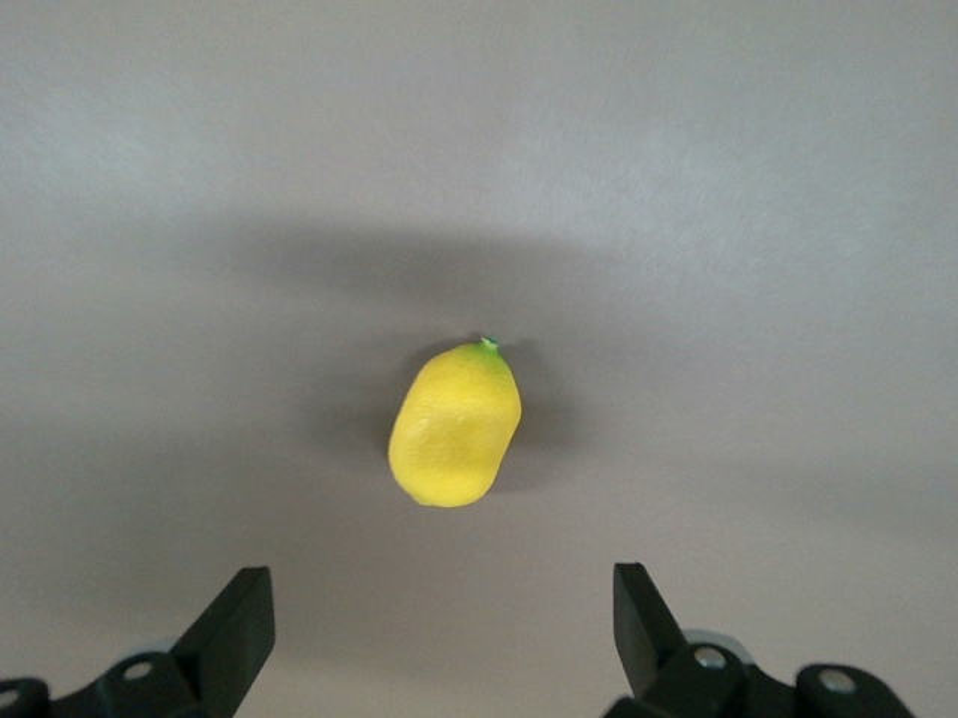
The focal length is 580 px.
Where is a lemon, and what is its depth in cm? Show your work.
Pixel: (460, 412)
Endpoints: (422, 502), (491, 338)
Size in the image = √((491 − 422)² + (502 − 338)²) = 178 px
Actual size ≈ 9.2 cm
Depth = focal length × actual size / size in the image = 580 × 9.2 / 178 = 30.0 cm
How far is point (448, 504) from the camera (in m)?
0.29
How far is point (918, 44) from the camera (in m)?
0.27
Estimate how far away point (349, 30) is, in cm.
28.9
